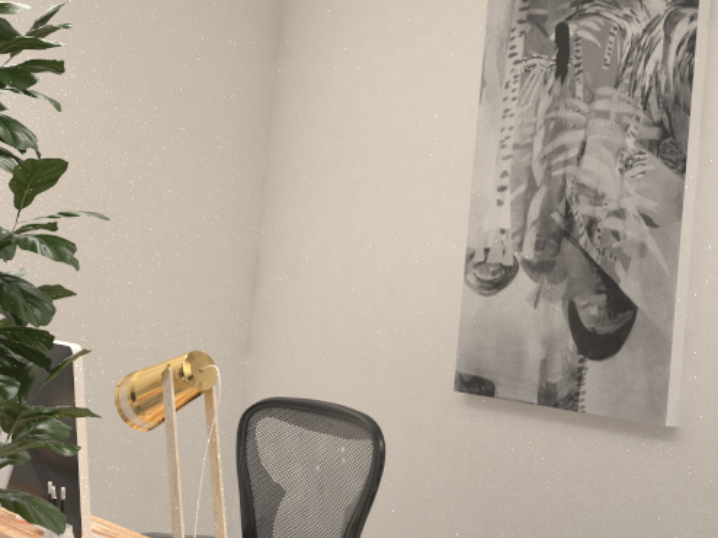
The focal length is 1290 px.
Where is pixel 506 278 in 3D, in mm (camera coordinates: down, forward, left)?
(26, 3701, -417)

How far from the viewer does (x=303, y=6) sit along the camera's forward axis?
460 cm

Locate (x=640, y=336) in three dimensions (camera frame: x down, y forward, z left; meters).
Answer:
(0.17, 3.35, -0.71)

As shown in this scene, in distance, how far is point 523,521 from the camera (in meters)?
3.64

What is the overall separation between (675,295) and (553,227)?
0.44 m

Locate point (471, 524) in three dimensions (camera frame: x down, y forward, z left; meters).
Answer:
(0.74, 3.78, -0.32)

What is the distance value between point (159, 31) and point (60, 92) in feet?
1.45

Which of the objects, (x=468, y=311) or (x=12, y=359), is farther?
(x=468, y=311)

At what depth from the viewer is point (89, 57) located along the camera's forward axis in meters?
4.17

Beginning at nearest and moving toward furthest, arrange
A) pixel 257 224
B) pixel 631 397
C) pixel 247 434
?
pixel 631 397 → pixel 247 434 → pixel 257 224

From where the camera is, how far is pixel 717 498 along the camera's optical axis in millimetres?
3203

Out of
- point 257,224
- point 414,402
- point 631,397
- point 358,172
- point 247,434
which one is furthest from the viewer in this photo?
point 257,224

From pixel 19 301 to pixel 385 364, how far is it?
8.84 ft

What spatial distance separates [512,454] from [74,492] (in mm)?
1412

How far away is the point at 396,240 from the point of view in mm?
4126

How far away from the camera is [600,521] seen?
3.45 meters

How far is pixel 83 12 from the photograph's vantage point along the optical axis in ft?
13.6

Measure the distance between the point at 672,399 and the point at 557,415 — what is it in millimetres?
392

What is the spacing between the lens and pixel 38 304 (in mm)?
1498

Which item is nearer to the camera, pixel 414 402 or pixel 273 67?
pixel 414 402

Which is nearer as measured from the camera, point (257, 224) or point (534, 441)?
point (534, 441)

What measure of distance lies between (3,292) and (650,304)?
2.19m

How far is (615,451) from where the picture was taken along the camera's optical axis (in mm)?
3433
